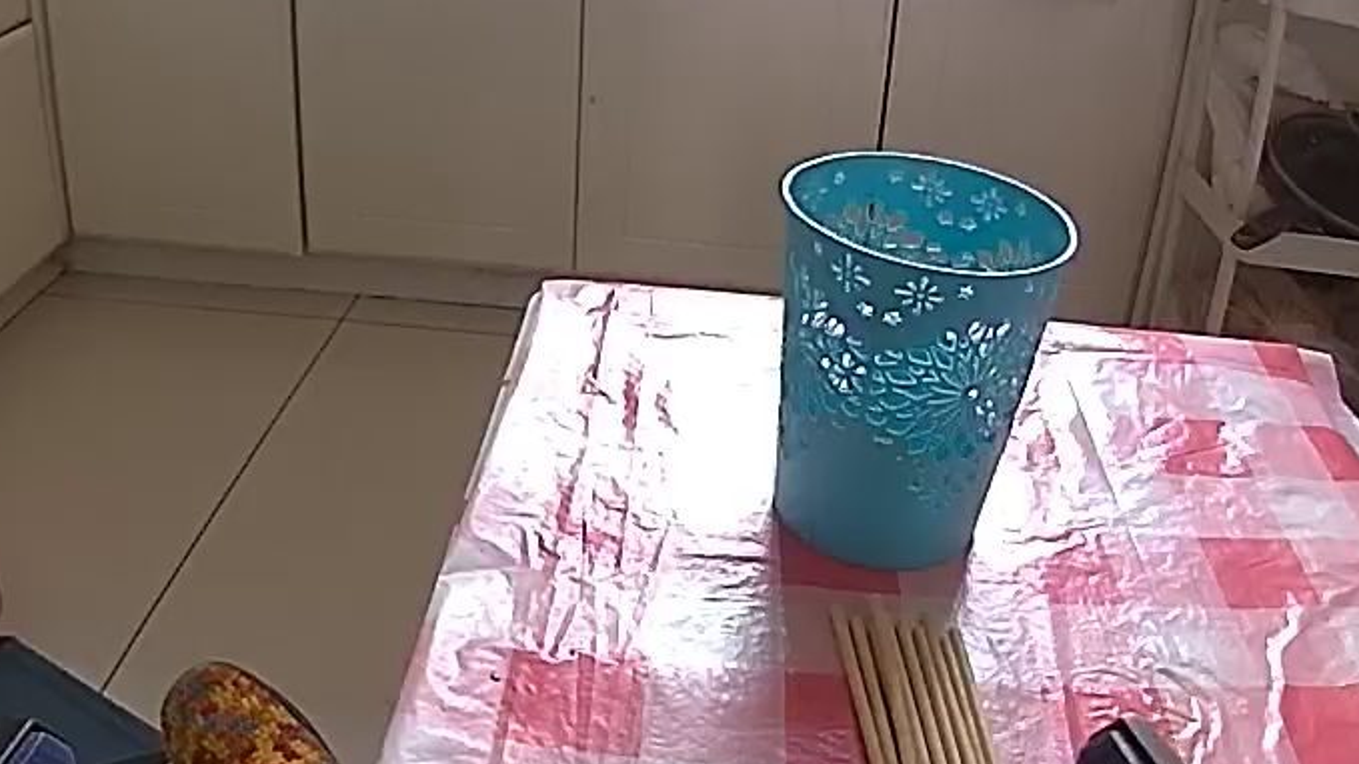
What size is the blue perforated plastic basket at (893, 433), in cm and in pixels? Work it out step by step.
Physical span: about 19.5 cm
Edges: (920, 566), (931, 158)
Span in the image = sqrt((931 - 920)^2 + (566 - 158)^2) = 408 px
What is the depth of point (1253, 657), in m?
0.49
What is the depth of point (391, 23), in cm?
148.4
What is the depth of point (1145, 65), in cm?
135.0
